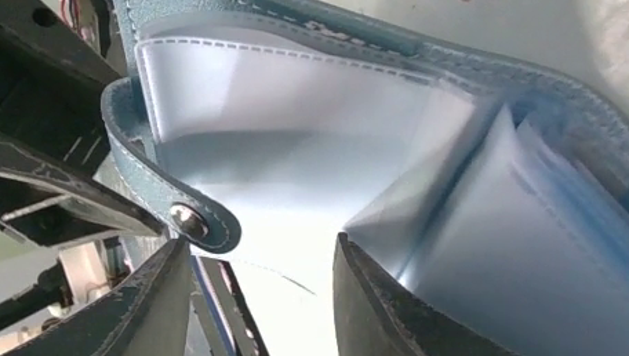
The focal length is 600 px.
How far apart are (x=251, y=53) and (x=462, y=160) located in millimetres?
43

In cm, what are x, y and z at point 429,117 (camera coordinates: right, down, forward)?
(2.0, -1.1, 10.9)

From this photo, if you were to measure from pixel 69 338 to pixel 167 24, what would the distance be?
61mm

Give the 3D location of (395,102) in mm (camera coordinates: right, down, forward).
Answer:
(14, -14, 109)

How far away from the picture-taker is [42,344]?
0.262 ft

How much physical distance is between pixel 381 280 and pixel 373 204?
0.023m

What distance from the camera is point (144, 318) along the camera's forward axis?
9.2 cm

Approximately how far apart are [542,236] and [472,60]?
31 millimetres

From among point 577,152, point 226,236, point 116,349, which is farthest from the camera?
point 226,236

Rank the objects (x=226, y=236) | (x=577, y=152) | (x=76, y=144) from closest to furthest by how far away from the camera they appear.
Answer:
(x=577, y=152) < (x=226, y=236) < (x=76, y=144)

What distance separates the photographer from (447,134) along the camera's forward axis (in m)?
0.109

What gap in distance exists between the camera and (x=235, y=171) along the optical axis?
0.442ft

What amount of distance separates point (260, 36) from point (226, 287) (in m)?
0.261

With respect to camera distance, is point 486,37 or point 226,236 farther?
point 226,236

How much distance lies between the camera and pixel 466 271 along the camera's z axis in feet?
0.375

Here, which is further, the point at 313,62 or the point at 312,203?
the point at 312,203

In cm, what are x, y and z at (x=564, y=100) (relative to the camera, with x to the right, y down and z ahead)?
(4.0, -1.2, 9.8)

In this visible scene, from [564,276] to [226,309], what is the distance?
0.290 metres

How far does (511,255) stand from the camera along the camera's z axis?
0.105m

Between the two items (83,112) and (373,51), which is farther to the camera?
(83,112)

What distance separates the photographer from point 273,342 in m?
0.304

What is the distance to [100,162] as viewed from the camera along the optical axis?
260mm

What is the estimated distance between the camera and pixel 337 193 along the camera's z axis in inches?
5.18
